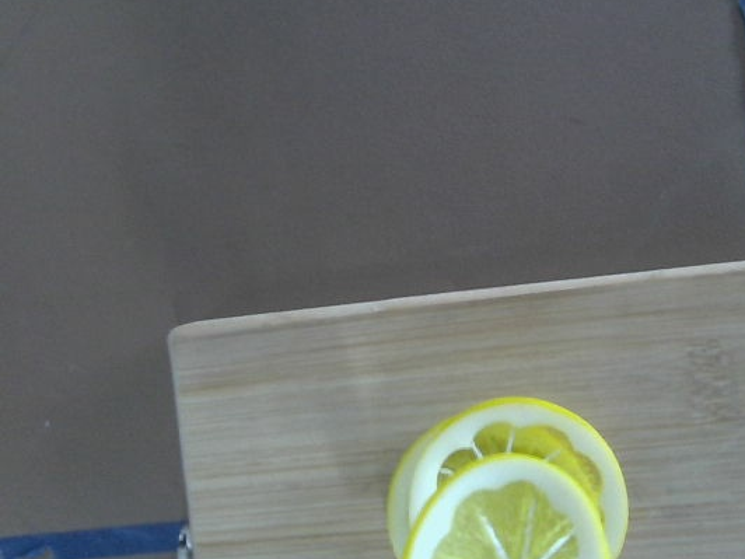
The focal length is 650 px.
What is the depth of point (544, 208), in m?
0.20
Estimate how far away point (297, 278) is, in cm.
20.8
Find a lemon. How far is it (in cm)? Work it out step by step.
Location: (511, 527)
Opposite edges: (415, 525), (601, 525)
Size in pixels = 601 − 415 = 186 px
True size ≈ 3.8 cm
Depth = focal length × true size / size in pixels = 650 × 3.8 / 186 = 13.3 cm
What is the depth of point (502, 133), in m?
0.20
